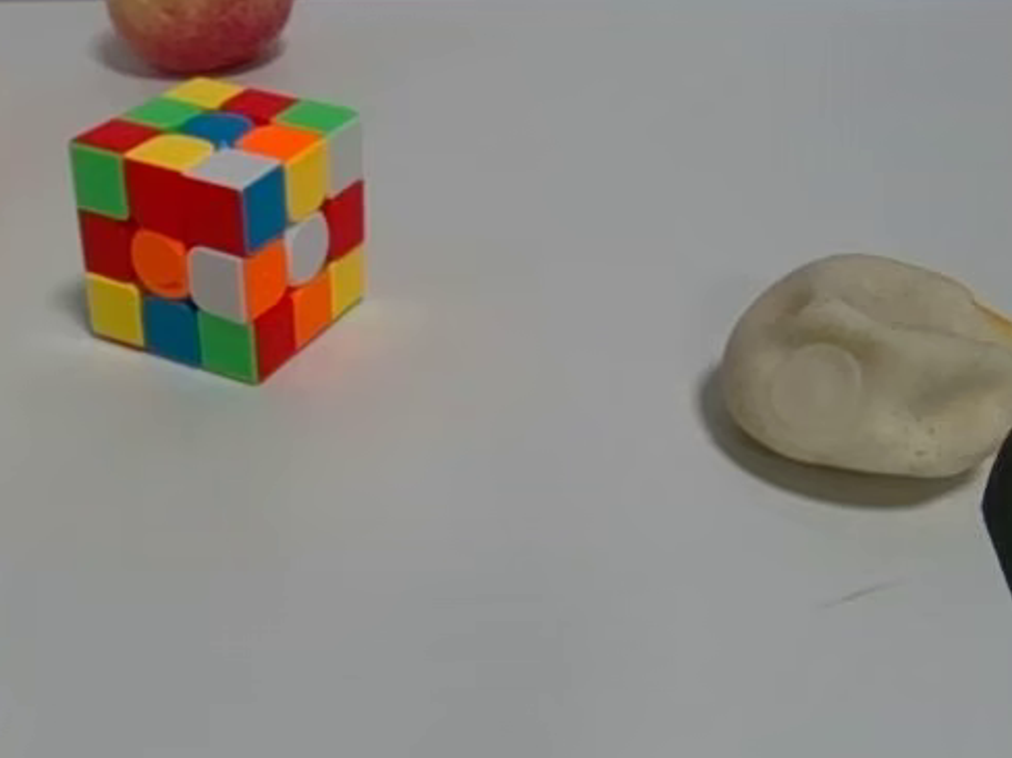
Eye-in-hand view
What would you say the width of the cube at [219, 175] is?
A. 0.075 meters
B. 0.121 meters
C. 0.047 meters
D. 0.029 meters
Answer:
A.
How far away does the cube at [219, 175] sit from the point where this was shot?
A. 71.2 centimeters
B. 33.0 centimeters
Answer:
B.
